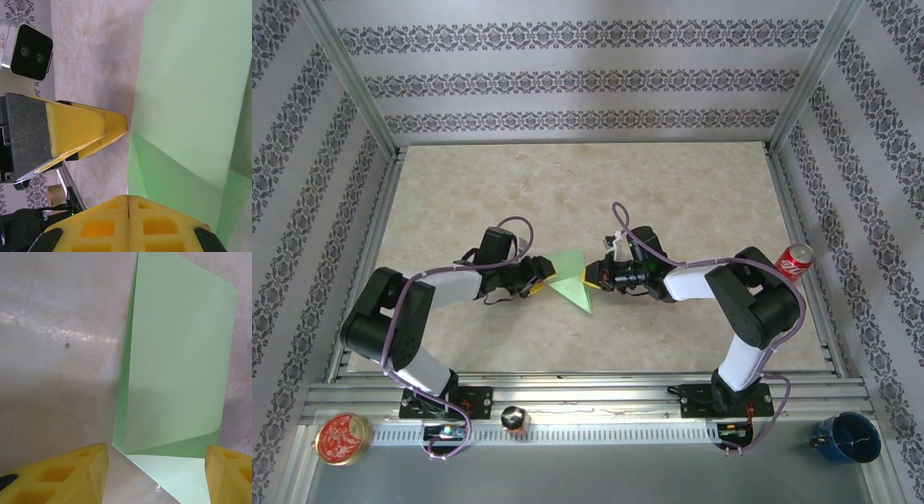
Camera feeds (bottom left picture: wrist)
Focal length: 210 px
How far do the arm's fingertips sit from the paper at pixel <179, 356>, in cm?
roughly 5.6 centimeters
